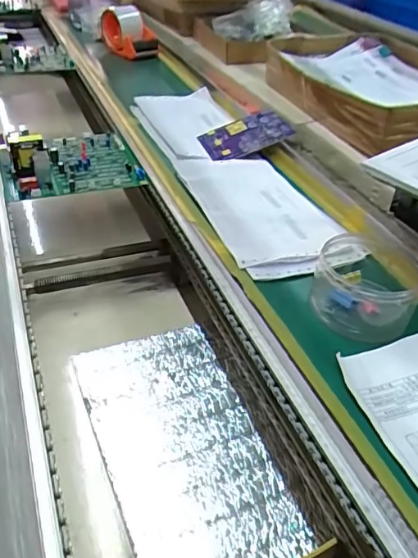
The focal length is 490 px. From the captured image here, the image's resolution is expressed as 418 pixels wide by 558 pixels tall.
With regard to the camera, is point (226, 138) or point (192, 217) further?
point (226, 138)

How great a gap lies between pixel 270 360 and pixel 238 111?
590 mm

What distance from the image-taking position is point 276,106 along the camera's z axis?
793 mm

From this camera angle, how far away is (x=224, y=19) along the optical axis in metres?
1.031

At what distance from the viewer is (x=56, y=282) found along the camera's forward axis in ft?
1.996

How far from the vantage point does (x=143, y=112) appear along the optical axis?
2.781ft

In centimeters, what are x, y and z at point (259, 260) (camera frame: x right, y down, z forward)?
(5.2, -1.9, 51.1)

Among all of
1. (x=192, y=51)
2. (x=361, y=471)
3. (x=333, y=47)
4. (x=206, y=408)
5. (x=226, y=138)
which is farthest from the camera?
(x=192, y=51)

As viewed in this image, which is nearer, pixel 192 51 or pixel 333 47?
pixel 333 47

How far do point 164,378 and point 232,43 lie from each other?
2.439ft

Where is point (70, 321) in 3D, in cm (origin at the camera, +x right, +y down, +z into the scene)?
(-16.9, 5.2, 60.0)

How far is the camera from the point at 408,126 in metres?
0.642

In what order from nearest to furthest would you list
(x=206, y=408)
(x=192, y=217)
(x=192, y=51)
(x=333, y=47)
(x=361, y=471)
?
(x=361, y=471) < (x=206, y=408) < (x=192, y=217) < (x=333, y=47) < (x=192, y=51)

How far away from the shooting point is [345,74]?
0.825 metres

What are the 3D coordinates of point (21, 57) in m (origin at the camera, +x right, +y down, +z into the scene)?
(-0.422, -0.498, 1.124)

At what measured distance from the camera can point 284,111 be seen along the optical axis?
0.768 metres

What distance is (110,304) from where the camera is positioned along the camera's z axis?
634 millimetres

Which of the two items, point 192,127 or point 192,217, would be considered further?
point 192,127

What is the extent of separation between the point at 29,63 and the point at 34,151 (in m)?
0.577

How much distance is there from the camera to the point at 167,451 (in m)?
0.459

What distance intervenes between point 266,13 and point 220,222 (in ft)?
2.295

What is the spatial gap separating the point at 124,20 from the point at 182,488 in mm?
1103

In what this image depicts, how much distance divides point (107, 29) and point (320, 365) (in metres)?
1.096
